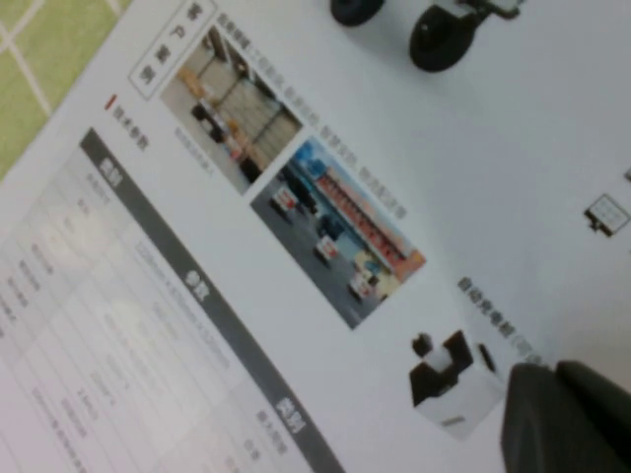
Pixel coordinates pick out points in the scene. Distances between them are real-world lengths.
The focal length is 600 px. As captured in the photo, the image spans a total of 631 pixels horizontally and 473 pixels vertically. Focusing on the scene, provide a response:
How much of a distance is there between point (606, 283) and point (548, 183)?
0.084ft

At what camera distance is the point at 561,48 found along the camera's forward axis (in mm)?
137

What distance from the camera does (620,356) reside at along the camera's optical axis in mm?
132

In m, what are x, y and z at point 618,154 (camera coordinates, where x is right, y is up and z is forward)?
(0.067, 0.021, 0.132)

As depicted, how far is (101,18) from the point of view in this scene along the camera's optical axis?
185mm

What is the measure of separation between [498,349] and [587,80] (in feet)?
0.212

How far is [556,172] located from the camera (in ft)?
0.451

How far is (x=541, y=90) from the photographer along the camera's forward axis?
5.45 inches

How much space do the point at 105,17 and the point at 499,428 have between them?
0.162 m

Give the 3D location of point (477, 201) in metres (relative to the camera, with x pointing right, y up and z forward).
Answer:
(0.040, 0.011, 0.145)

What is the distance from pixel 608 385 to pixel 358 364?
66 mm

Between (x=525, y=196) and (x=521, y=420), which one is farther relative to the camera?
(x=525, y=196)

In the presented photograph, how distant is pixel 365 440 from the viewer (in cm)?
15.6

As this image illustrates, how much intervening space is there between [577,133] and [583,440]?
0.075 m

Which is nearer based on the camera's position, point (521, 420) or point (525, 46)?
point (521, 420)

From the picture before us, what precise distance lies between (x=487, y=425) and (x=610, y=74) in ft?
0.279

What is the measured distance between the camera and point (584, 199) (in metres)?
0.135

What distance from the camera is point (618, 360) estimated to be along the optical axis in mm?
133

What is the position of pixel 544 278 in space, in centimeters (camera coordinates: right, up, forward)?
(5.4, -0.7, 13.9)

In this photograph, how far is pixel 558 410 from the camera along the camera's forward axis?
9.5 centimetres
